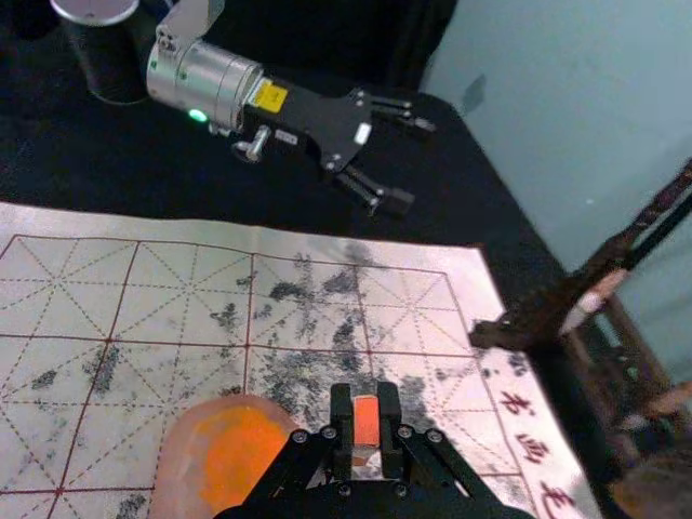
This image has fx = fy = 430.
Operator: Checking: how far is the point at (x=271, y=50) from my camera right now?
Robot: Approx. 84.2 cm
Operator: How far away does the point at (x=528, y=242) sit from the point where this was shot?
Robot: Approx. 51.4 cm
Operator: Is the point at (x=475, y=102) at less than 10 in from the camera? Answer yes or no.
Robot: No
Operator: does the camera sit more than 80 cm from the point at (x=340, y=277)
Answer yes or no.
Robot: No
